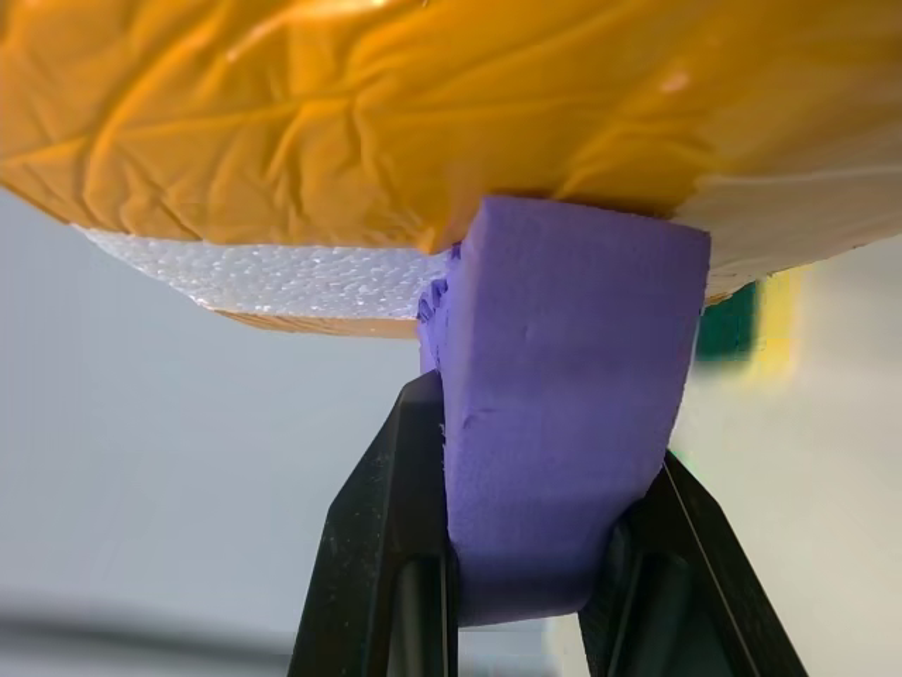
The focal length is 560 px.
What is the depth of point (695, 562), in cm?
6.0
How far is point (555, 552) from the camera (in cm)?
6.5
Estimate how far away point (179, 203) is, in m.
0.06
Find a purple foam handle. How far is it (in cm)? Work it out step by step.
Position in the image: (564, 425)
Edges: (444, 398), (666, 443)
Apparent size = sqrt((666 - 444)**2 + (443 - 398)**2) = 227 px
Physical size ~ 2.6 cm
Distance = focal length * physical size / apparent size = 560 * 2.6 / 227 = 6.4 cm
